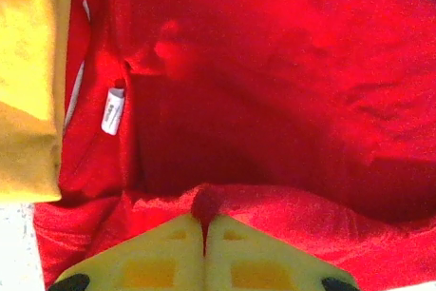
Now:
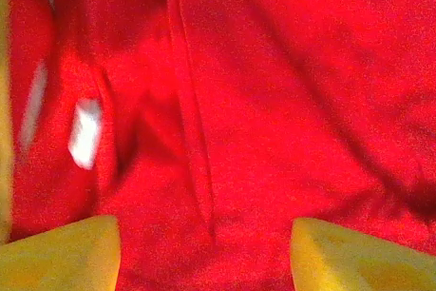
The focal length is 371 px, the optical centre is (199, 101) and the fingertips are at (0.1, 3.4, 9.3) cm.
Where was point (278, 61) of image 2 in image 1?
[255, 57]
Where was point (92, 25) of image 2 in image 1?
[121, 29]
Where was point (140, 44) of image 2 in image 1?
[154, 45]
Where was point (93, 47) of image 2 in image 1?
[122, 46]
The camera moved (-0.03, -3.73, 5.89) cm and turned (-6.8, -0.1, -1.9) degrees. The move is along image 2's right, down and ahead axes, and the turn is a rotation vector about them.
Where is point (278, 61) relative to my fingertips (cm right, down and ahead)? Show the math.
Match in image 1: (255, 57)
Lens distortion: small
With the camera's turn undone = (255, 57) rotated by (6.8, 0.1, 1.9) degrees = (259, 13)
Disparity in y = 13 − 61 = -48 px
Pixels from centre = 13 − 101 = -88 px
Depth = (focal length × move down − pixels from centre × move ahead) ÷ disparity = (371 × (-3.73) − (-88) × 5.89) ÷ (-48) = (-1383.83 − (-518.32)) ÷ (-48) = -865.51 ÷ (-48) = 18.0 cm
Right of the camera = (x − centre x) × depth ÷ focal length = (278 − 199) × 18.0 ÷ 371 = 3.8 cm
Down from the camera = (y − centre y) × depth ÷ focal length = (61 − 101) × 18.0 ÷ 371 = -1.9 cm
From the fingertips = (right, down, depth) − fingertips = (3.8, -1.9, 18.0) − (0.1, 3.4, 9.3) = (3.7, -5.3, 8.7) cm
Between the fingers? no
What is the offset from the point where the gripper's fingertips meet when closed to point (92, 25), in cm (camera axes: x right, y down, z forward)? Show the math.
Match in image 1: (121, 29)
Lens distortion: small
With the camera's turn undone = (121, 29) rotated by (6.8, 0.1, 1.9) degrees = (122, -21)
Disparity in y = -21 − 25 = -46 px
Pixels from centre = -21 − 101 = -122 px
Depth = (focal length × move down − pixels from centre × move ahead) ÷ disparity = (371 × (-3.73) − (-122) × 5.89) ÷ (-46) = (-1383.83 − (-718.58)) ÷ (-46) = -665.25 ÷ (-46) = 14.5 cm
Right of the camera = (x − centre x) × depth ÷ focal length = (92 − 199) × 14.5 ÷ 371 = -4.2 cm
Down from the camera = (y − centre y) × depth ÷ focal length = (25 − 101) × 14.5 ÷ 371 = -3.0 cm
From the fingertips = (right, down, depth) − fingertips = (-4.2, -3.0, 14.5) − (0.1, 3.4, 9.3) = (-4.3, -6.4, 5.2) cm
Between the fingers? no
